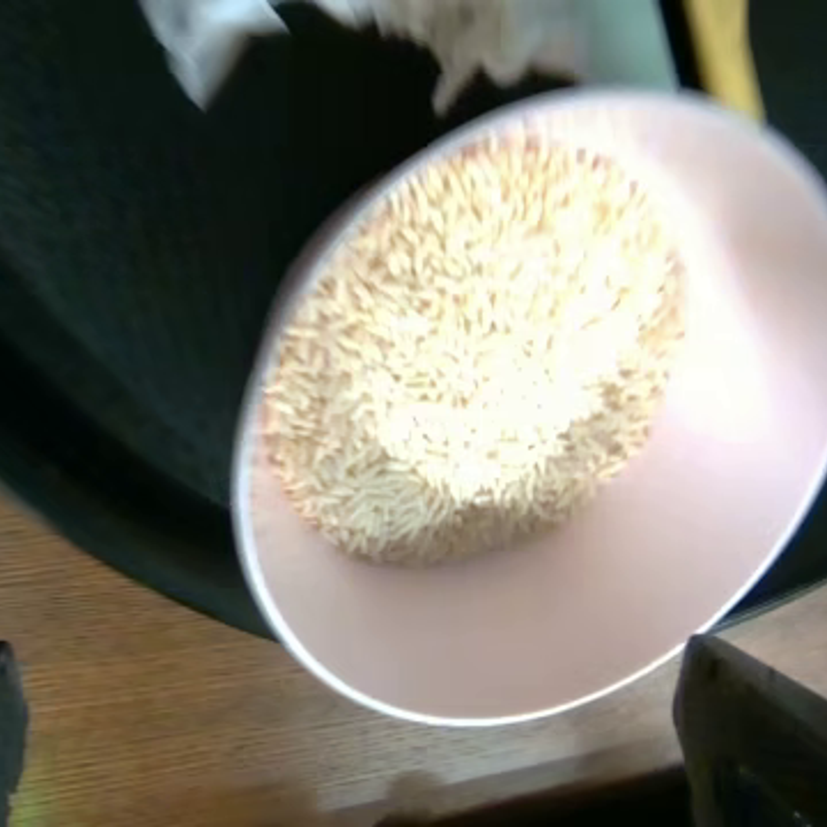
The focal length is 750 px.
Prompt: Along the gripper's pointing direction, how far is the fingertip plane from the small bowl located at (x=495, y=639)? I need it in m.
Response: 0.053

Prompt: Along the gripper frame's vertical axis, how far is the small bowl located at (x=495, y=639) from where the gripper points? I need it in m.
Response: down 0.043

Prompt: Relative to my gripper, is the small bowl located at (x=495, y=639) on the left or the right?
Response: right

